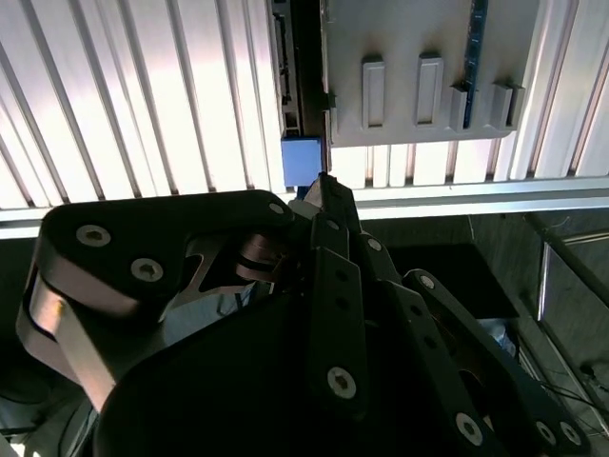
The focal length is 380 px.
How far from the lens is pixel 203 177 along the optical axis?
1.246ft

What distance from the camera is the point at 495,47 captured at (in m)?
0.303

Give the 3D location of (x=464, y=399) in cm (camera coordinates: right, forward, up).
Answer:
(3.2, 7.3, -3.4)

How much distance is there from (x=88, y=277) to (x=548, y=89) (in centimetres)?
38.2

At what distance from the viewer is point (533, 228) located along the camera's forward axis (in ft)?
4.088

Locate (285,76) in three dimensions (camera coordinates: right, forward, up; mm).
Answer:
(-8, 183, 73)

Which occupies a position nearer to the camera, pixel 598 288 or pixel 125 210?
pixel 125 210

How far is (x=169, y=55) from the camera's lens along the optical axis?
1.053 ft

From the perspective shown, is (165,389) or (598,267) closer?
(165,389)

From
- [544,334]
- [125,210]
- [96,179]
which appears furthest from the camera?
[544,334]

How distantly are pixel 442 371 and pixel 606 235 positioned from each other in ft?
4.422

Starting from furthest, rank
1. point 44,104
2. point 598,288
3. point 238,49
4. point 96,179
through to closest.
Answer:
point 598,288, point 96,179, point 44,104, point 238,49

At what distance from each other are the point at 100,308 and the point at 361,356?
5.2 cm

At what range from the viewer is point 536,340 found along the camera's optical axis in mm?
1547

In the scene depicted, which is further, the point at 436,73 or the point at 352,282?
the point at 436,73

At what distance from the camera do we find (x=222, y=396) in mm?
63

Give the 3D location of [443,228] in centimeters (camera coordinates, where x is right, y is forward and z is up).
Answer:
(50.2, 134.3, -1.0)

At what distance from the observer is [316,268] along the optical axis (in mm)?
93

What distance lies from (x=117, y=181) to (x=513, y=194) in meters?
0.406

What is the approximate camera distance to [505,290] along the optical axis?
1.471 meters

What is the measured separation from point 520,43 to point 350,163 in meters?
0.170

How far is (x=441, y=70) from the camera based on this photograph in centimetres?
30.6

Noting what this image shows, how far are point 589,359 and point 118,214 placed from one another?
6.861ft
